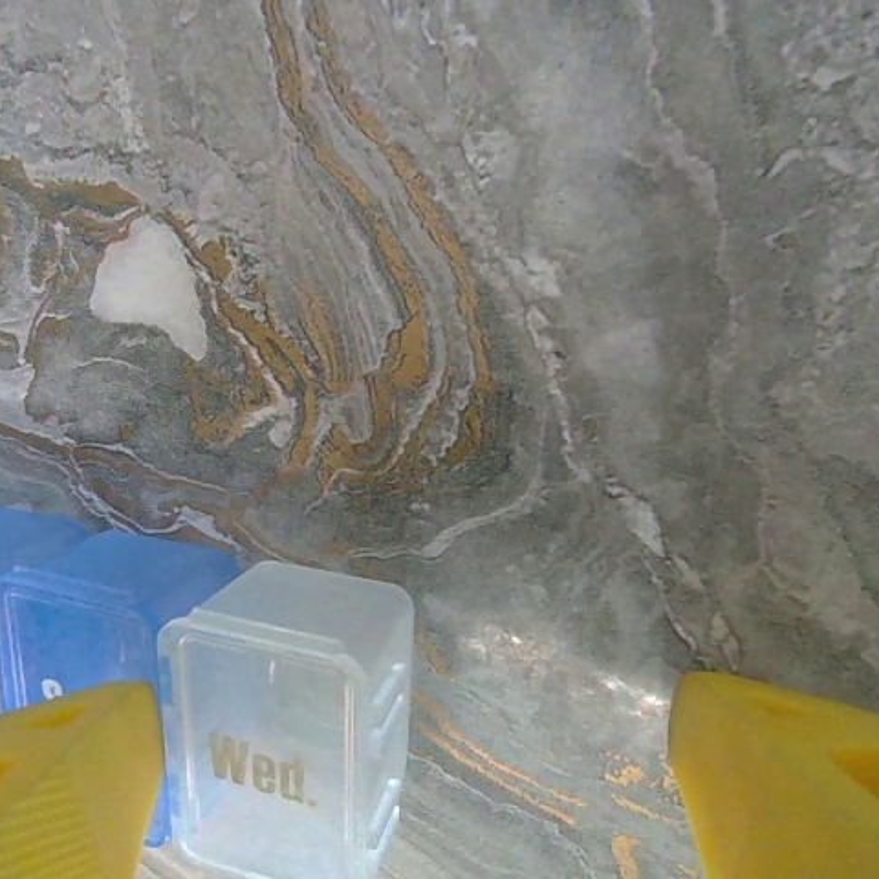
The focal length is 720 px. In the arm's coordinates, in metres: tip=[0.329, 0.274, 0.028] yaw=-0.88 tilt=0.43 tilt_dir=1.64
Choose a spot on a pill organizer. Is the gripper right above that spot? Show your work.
Pill organizer: pixel (83, 614)
Spot straight below the gripper: (417, 711)
Gap right in the image: about -0.043 m
Gap up in the image: about 0.012 m
Image right, in the arm's axes = (cos(yaw), sin(yaw)) = (cos(-0.88), sin(-0.88)) = (0.637, -0.771)
Image up, in the arm's axes = (-sin(yaw), cos(yaw)) = (0.771, 0.637)
Move = gap right * image right + gap up * image up = -0.043 * (0.637, -0.771) + 0.012 * (0.771, 0.637) = (-0.018, 0.041) m
Goal = tip + move = (0.329, 0.274) + (-0.018, 0.041) = (0.311, 0.315) m
Length of the move = sqrt((-0.018)^2 + 0.041^2) = 0.045 m
Lined up (within 0.02 m)? 0.045 >= 0.02, so no
